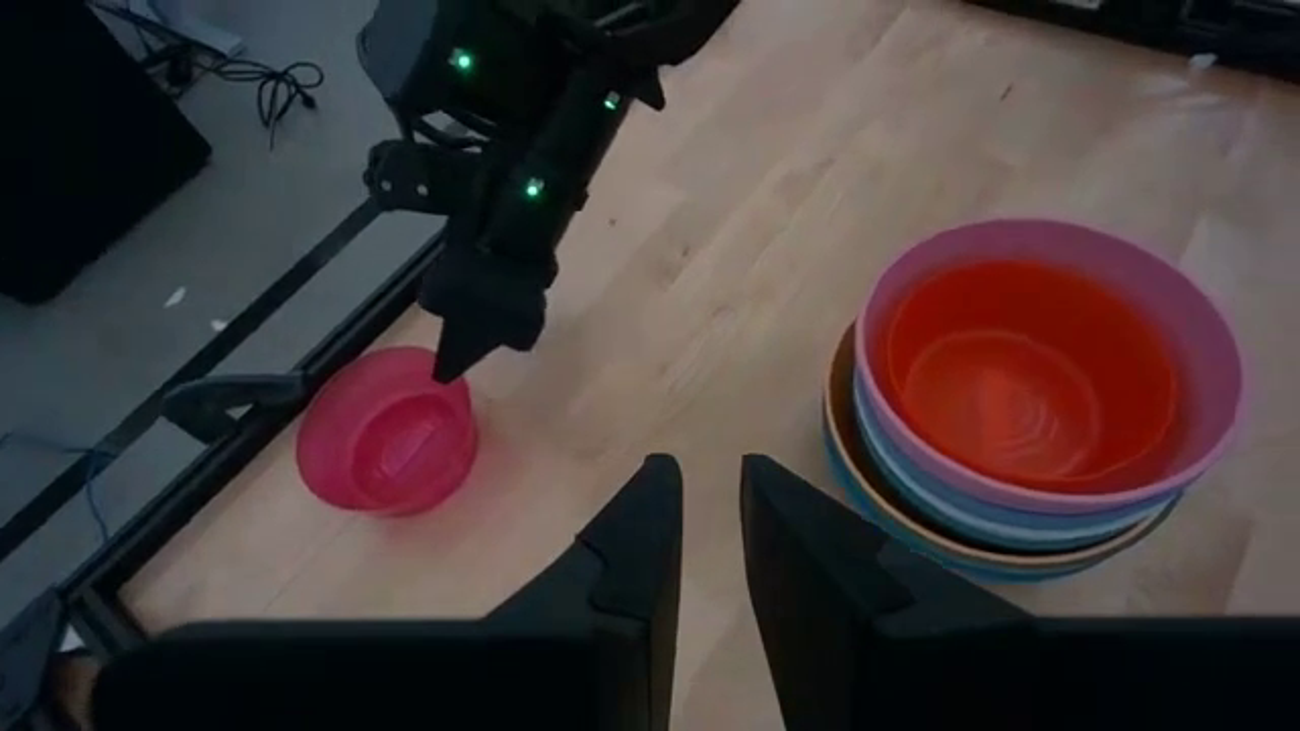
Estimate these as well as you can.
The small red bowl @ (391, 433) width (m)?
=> 0.120 m.
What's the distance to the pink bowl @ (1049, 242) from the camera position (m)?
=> 0.322 m.
